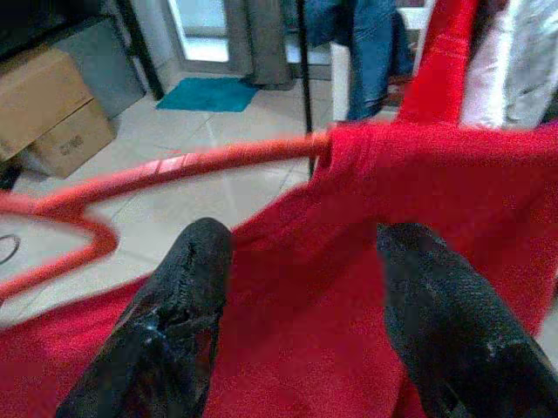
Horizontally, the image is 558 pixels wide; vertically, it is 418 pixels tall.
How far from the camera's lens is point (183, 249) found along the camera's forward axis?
0.08 metres

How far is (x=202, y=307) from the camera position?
6.8cm

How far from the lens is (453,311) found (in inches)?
2.48

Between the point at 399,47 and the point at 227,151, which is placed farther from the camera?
the point at 399,47

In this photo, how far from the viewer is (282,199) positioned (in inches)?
4.58

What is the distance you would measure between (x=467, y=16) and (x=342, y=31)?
28.5 centimetres

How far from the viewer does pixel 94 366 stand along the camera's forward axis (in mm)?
58

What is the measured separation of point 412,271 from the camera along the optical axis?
77 mm

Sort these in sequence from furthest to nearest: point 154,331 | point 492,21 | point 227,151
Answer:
point 492,21, point 227,151, point 154,331

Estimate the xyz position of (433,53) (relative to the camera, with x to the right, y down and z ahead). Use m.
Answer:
(0.185, -0.180, 0.420)

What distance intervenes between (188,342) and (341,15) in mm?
658

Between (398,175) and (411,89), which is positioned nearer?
(398,175)

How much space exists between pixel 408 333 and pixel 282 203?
0.06m

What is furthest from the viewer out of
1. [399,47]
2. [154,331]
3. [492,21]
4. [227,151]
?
[399,47]

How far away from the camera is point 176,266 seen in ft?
0.24

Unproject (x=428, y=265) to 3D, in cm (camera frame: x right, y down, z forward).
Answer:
(3.1, 1.3, 7.4)

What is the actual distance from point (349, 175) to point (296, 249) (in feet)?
0.10

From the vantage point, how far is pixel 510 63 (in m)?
0.42

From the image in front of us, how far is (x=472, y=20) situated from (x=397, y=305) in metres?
0.44

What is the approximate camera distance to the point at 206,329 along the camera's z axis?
6.8cm

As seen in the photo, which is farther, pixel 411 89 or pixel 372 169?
pixel 411 89

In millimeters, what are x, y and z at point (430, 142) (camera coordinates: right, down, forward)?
(48, -20, 112)
